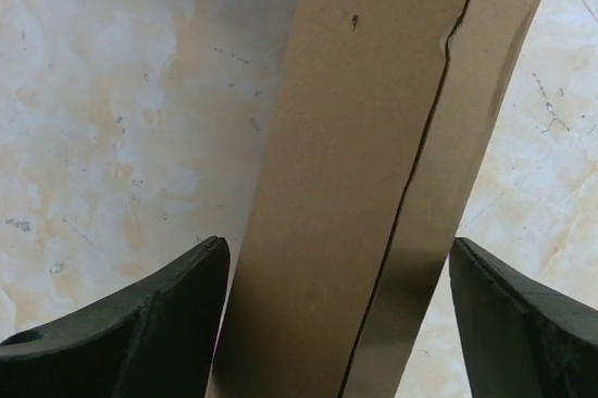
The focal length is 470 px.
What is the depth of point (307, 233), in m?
0.117
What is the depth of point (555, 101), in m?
0.212
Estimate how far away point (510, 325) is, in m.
0.096
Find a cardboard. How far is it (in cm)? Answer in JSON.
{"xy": [348, 227], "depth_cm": 11.1}
